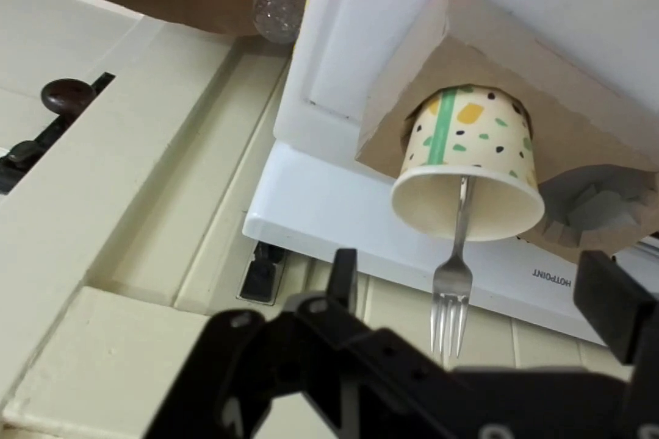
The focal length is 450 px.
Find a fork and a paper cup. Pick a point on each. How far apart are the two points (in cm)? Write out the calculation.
Fork: pixel (453, 276), depth ≈ 29.3 cm
Paper cup: pixel (471, 136), depth ≈ 24.4 cm
Gap across the image ≈ 8.3 cm
Depth gap = 29.3 - 24.4 = 4.9 cm
Distance = √(gap across the image² + depth gap²) = √(8.3² + 4.9²) = 9.6 cm
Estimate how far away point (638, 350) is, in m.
0.093
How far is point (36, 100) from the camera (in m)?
0.610
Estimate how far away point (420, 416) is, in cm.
7.5
